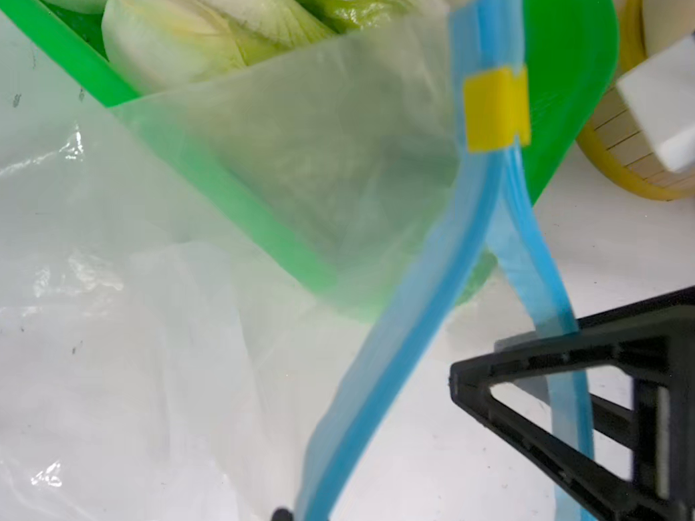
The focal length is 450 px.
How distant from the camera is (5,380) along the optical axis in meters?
0.233

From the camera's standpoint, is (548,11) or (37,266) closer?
(37,266)

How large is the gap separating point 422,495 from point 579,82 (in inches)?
10.04

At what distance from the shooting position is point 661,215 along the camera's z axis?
405 mm

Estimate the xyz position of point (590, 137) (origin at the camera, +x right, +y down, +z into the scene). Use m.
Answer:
(0.189, -0.091, 0.388)

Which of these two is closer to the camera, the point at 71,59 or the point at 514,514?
the point at 71,59

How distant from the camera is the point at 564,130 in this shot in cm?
26.9

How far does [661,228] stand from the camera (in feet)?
1.317

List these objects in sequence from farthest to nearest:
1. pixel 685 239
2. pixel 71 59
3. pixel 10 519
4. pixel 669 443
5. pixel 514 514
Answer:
1. pixel 685 239
2. pixel 514 514
3. pixel 10 519
4. pixel 71 59
5. pixel 669 443

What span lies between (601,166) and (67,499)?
0.438 metres

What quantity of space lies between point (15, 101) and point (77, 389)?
17.9 cm

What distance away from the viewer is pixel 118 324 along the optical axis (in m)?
0.253

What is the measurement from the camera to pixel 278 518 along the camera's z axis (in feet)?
0.283

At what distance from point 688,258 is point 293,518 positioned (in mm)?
427

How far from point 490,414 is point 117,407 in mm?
200

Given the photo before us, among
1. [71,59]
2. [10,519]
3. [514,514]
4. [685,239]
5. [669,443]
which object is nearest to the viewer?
[669,443]

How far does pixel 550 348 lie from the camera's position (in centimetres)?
15.6

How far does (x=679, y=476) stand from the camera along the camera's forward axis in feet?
0.410

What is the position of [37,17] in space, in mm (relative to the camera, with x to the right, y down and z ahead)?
(-141, -103, 190)

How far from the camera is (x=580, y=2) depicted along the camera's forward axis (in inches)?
11.89

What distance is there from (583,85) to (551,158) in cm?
5.9

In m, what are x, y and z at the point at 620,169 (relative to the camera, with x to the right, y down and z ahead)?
(0.211, -0.066, 0.386)

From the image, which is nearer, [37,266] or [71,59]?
[71,59]
